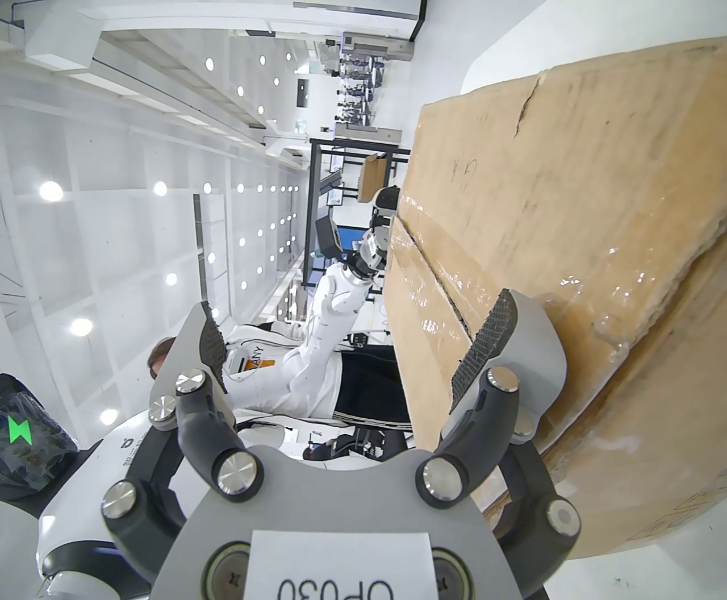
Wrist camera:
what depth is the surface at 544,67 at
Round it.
It's 31cm away.
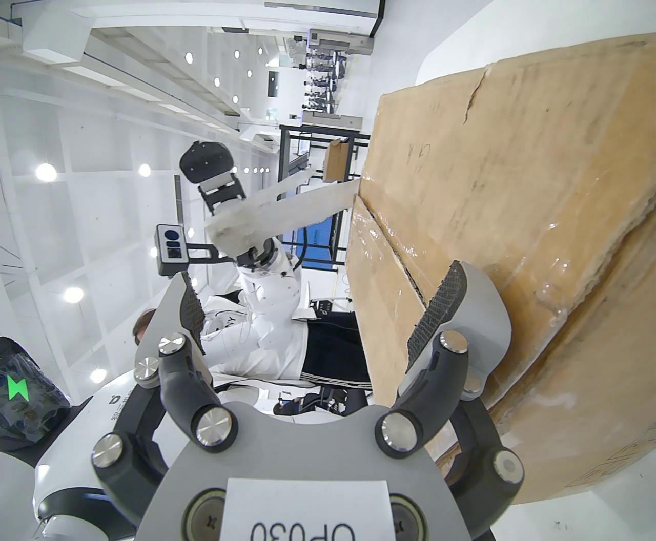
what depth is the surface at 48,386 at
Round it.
It's 46cm away.
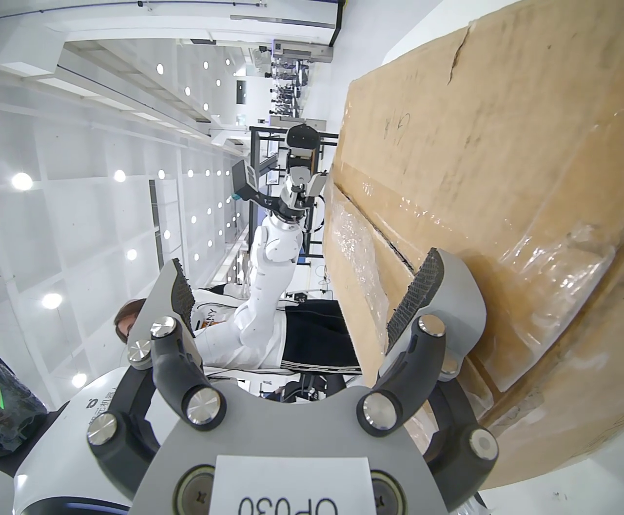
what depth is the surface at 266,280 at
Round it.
It's 58cm away.
